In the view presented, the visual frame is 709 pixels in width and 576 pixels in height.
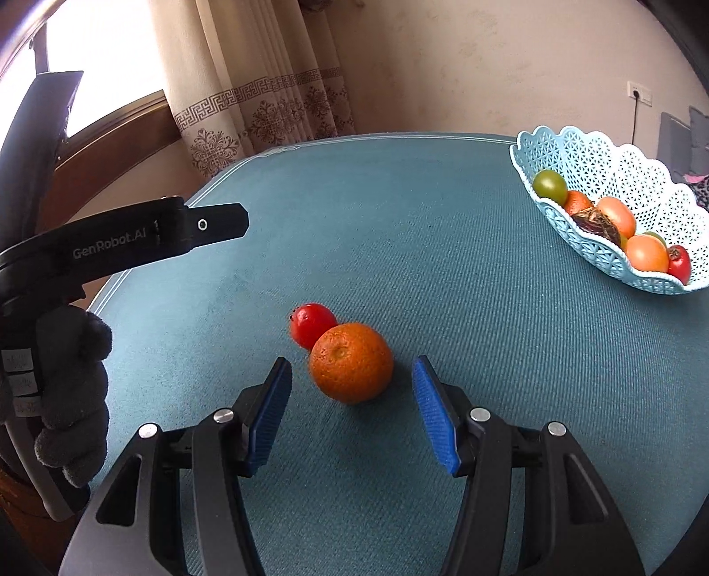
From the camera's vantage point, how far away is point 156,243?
7.2 cm

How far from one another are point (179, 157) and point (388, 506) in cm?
78.1

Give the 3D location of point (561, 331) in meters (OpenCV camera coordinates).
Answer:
(0.123, 0.023, 0.124)

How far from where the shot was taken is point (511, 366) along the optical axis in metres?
0.121

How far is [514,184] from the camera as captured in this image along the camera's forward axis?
0.238 m

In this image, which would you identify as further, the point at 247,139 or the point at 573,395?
the point at 247,139

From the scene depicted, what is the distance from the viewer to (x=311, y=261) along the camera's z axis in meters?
0.214

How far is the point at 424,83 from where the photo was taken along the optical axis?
3.191ft

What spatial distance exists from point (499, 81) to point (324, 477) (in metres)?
1.439

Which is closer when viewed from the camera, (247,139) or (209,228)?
(209,228)

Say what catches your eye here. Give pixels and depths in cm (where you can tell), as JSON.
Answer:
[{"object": "pale blue perforated plastic basket", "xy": [589, 164]}, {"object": "small glossy red tomato", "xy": [311, 324], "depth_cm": 14.5}, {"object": "teal fabric-covered worktop", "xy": [442, 274], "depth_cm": 17.5}]

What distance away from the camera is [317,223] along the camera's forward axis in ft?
0.823

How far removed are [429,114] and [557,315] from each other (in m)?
1.325

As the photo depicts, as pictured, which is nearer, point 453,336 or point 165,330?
point 453,336

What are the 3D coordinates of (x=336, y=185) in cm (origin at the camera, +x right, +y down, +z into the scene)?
(-1.7, -12.3, 30.0)

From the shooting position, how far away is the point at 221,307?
0.660 ft

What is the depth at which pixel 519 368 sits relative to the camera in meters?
0.119

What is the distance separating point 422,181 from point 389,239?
108 millimetres
